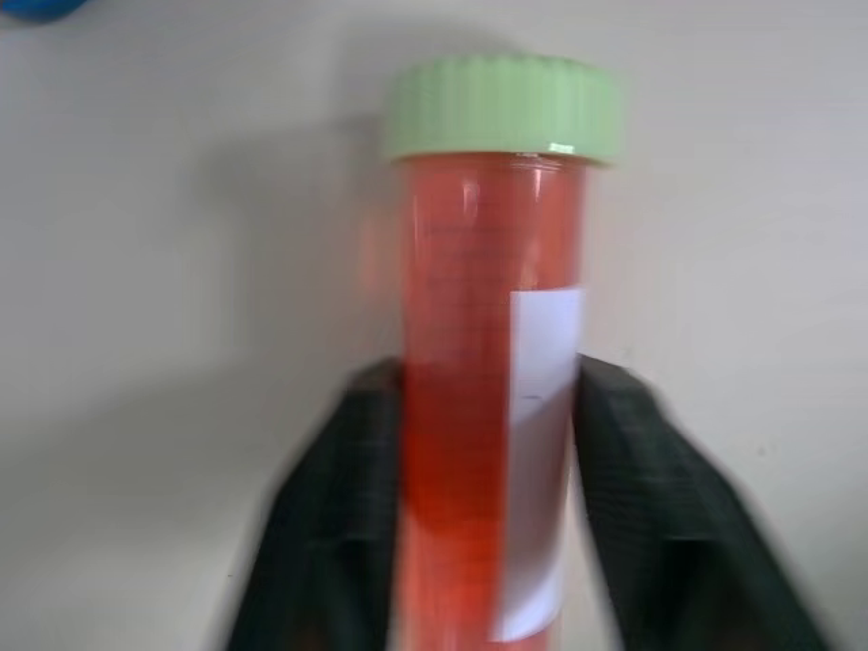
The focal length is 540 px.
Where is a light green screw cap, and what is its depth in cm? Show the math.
Pixel: (507, 102)
Endpoints: (502, 150), (503, 55)
Size in the image = √((503 - 502)² + (150 - 55)²) = 95 px
Actual size ≈ 1.3 cm
Depth = focal length · actual size / size in the image = 540 · 1.3 / 95 = 7.4 cm
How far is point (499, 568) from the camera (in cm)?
9.3
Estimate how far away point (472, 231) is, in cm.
8.1
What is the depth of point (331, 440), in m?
0.076
